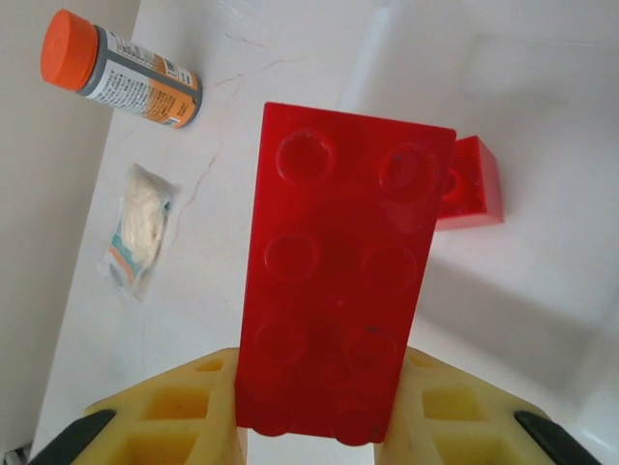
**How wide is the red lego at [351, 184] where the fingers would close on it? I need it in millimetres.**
To grasp the red lego at [351, 184], the gripper must open about 31 millimetres.

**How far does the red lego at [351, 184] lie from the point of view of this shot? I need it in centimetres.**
The red lego at [351, 184] has a depth from the camera of 6.3 centimetres.

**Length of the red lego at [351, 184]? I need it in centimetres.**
At full length, the red lego at [351, 184] measures close to 6.0 centimetres.

